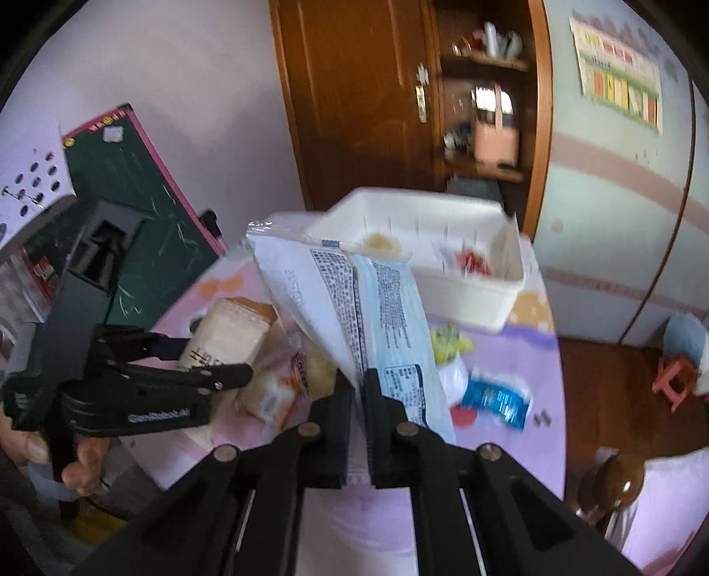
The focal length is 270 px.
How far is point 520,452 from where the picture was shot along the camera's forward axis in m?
0.209

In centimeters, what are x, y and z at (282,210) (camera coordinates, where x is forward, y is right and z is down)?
(154.1, -44.2, -57.6)

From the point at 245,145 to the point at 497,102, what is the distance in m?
1.147

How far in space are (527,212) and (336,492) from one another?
947 millimetres

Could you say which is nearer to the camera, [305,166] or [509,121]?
[509,121]

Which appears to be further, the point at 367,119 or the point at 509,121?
the point at 367,119

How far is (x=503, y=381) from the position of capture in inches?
10.80

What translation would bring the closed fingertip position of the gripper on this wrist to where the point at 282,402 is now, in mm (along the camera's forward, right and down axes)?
(148, -81, 70)

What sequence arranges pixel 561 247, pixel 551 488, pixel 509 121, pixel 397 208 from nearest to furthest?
pixel 551 488 < pixel 397 208 < pixel 509 121 < pixel 561 247

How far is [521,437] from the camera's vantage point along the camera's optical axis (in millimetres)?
220

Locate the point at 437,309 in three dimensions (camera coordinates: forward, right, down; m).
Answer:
(0.340, 0.106, 0.006)

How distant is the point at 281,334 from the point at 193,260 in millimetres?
560

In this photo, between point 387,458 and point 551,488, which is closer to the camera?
point 387,458

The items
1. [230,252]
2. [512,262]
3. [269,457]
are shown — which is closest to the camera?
[269,457]

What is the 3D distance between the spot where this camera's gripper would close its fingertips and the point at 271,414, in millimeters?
184

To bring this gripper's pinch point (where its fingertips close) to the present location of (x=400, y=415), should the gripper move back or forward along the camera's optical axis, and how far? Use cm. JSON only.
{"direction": "back", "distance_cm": 3.8}

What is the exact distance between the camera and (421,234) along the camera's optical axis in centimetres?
52.6

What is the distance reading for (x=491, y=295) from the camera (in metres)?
0.285

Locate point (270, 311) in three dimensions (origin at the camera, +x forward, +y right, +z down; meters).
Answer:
(0.210, -0.068, 0.005)

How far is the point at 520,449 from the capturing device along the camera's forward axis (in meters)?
0.210

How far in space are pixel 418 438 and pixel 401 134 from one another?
1550 mm

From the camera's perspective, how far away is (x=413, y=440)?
0.072m

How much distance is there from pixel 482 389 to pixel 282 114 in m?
1.693

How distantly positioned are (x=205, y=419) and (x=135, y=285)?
0.645 metres

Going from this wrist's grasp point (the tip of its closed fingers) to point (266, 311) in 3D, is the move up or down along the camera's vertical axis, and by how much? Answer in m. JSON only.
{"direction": "up", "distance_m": 0.032}

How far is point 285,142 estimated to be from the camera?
1.390 m

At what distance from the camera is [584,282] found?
2.727 feet
